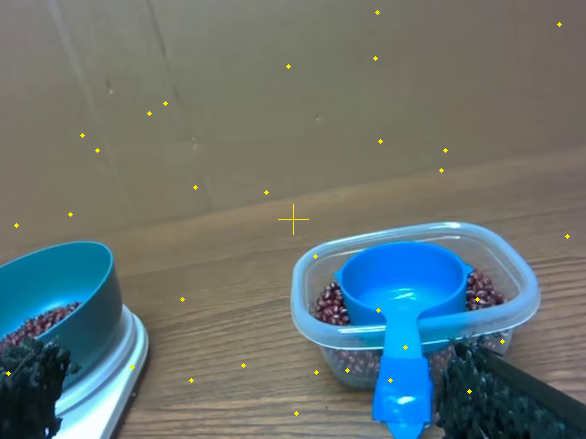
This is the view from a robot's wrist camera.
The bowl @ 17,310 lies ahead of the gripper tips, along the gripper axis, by 247 mm.
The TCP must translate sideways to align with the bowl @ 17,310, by 242 mm left.
